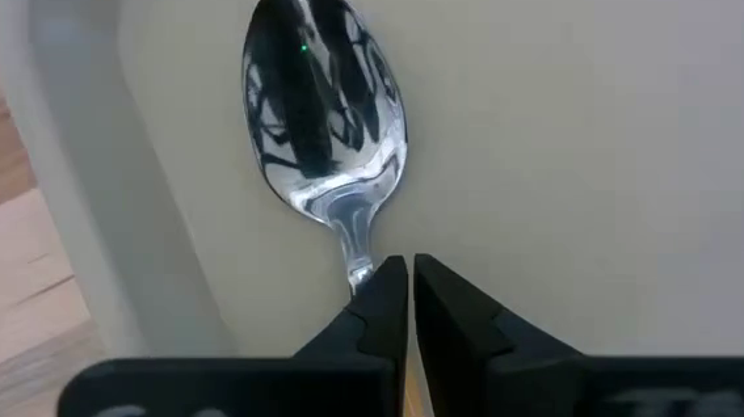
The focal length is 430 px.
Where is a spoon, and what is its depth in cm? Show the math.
Position in the image: (324, 104)
Edges: (256, 156), (404, 112)
Size in pixels = sqrt((404 - 256)**2 + (156 - 112)**2) = 154 px
Physical size ~ 4.4 cm
Distance = focal length * physical size / size in pixels = 430 * 4.4 / 154 = 12.3 cm
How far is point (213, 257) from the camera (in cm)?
12.6
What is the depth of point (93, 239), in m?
0.114
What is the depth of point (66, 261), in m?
0.130
